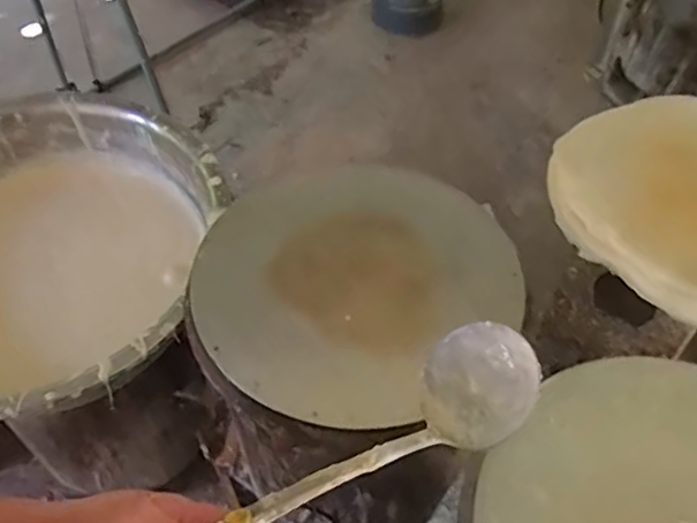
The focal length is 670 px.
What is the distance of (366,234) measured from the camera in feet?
2.72

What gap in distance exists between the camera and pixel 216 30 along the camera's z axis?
2601mm

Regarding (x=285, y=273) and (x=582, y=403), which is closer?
(x=582, y=403)

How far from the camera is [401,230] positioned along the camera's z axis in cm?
82.2

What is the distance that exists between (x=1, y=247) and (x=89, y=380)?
369 mm

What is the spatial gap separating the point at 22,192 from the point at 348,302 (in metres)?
0.63

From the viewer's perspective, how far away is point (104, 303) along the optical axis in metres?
1.02

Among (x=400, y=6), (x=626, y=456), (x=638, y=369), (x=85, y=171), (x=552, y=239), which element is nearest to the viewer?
(x=626, y=456)

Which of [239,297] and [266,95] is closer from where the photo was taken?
[239,297]

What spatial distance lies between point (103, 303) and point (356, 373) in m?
0.48

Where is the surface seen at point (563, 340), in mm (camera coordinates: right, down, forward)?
(348, 127, 1070)

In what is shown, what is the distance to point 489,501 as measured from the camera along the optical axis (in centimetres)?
61.7

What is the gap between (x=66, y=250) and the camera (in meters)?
1.06

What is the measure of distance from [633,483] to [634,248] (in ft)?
0.94

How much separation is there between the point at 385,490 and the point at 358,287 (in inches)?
11.52

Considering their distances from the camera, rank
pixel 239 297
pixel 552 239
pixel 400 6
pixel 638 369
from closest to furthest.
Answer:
1. pixel 638 369
2. pixel 239 297
3. pixel 552 239
4. pixel 400 6

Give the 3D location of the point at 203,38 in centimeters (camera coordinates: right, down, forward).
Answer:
(-55.8, -86.0, 261.0)

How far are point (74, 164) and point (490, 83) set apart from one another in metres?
1.54

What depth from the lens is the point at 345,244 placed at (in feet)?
2.73

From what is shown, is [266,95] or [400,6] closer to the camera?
[266,95]

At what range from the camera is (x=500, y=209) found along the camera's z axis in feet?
7.00

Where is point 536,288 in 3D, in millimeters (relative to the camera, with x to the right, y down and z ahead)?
(501, 72, 1774)

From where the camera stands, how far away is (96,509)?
14.40 inches
